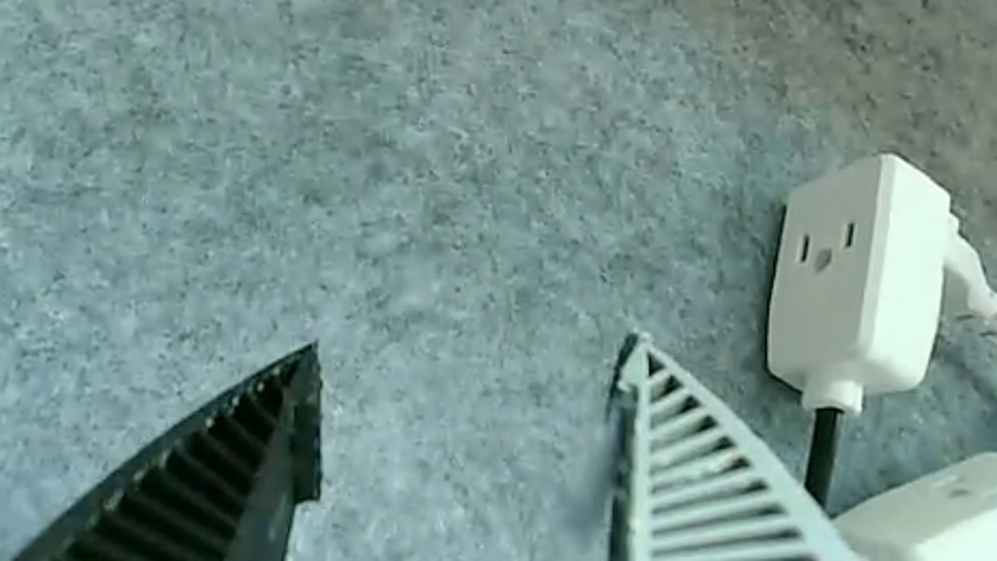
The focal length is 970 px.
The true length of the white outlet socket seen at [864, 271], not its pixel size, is 58 millimeters.
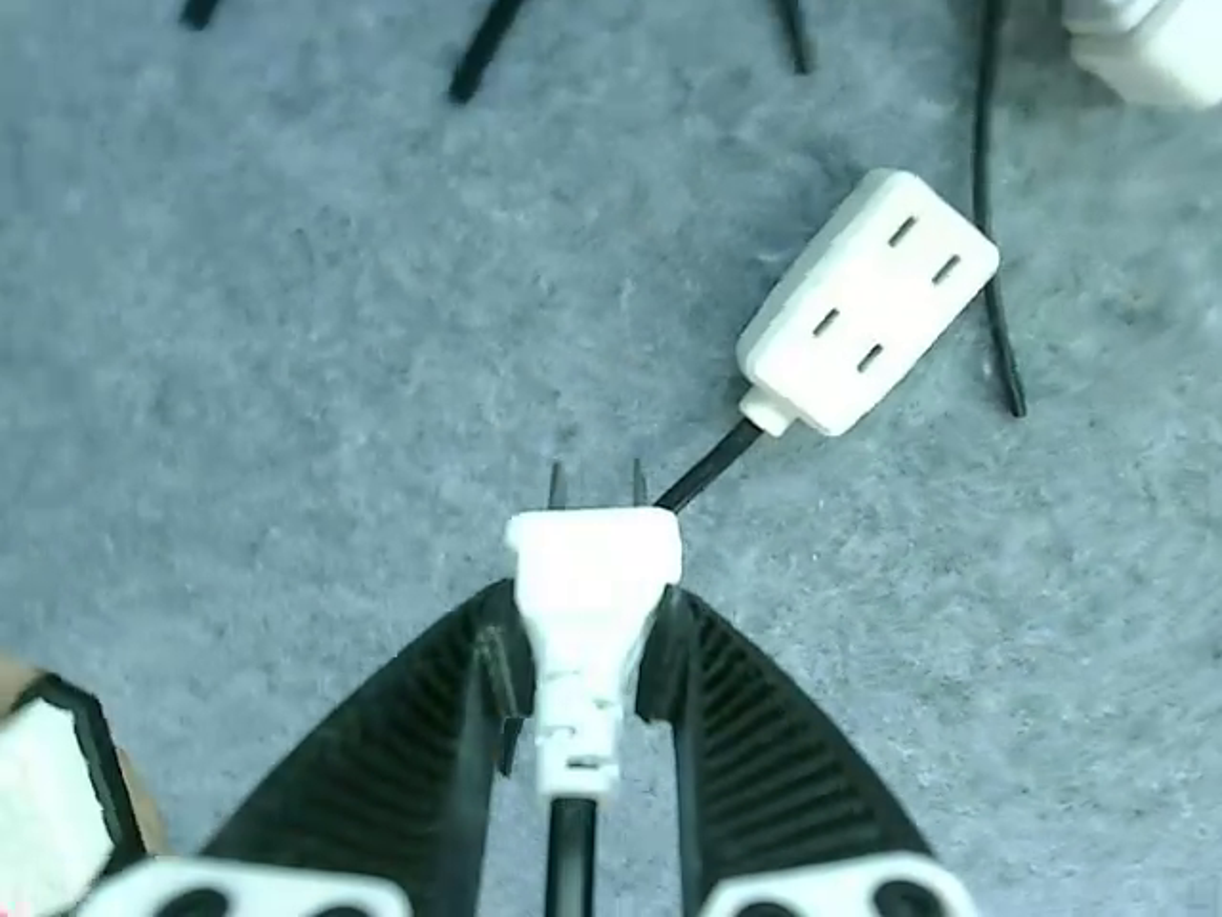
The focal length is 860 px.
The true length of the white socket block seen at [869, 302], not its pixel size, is 55 millimeters.
